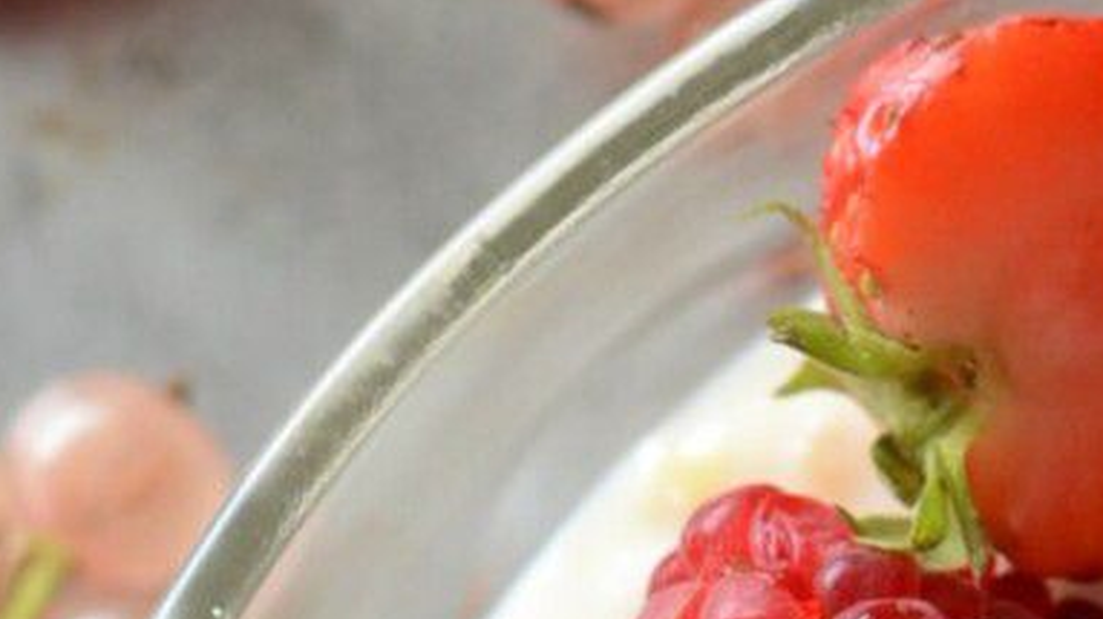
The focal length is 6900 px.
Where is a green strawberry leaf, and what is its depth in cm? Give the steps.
Location: (897, 413)
Opposite edges: (781, 214), (977, 559)
Span in pixels = √((977 − 781)² + (559 − 214)²) = 397 px
Real span ≈ 1.4 cm
Depth = focal length × real span ÷ span in pixels = 6900 × 1.4 ÷ 397 = 24.3 cm
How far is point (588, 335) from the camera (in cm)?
27.2
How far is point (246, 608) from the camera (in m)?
0.263
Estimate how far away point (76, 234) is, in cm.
30.4
